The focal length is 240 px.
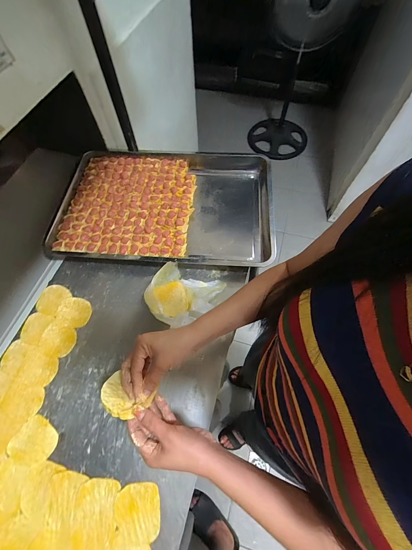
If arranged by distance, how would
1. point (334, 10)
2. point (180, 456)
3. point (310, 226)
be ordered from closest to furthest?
1. point (180, 456)
2. point (334, 10)
3. point (310, 226)

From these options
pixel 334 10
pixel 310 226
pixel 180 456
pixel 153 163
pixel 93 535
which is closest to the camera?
pixel 180 456

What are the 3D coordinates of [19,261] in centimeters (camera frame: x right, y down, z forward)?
(-56.9, -4.2, 74.0)

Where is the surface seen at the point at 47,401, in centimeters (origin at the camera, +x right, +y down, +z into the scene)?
(-32.5, 26.0, 49.6)

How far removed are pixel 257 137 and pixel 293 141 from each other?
0.31 m

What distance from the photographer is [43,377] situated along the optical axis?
516 mm

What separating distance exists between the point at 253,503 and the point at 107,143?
35.05 inches

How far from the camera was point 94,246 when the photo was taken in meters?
0.62

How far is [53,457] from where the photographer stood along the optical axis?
45.6 centimetres

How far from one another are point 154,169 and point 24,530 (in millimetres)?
836

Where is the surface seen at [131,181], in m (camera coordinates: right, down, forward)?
(-0.222, -0.279, 0.724)

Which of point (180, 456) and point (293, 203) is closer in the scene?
point (180, 456)

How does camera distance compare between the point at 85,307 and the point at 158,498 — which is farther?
the point at 85,307

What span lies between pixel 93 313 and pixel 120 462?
12.13 inches

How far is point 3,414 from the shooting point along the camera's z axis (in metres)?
0.49

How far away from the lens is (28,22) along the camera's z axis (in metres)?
0.52

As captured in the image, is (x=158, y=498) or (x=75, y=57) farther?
(x=75, y=57)

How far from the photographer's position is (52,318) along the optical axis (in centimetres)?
57.2

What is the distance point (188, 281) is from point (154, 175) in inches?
14.56

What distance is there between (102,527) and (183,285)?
0.45 metres

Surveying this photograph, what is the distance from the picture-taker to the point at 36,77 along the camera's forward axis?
1.929 ft

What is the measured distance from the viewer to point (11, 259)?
72.7 centimetres

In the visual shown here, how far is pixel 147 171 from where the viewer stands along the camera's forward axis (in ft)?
2.42
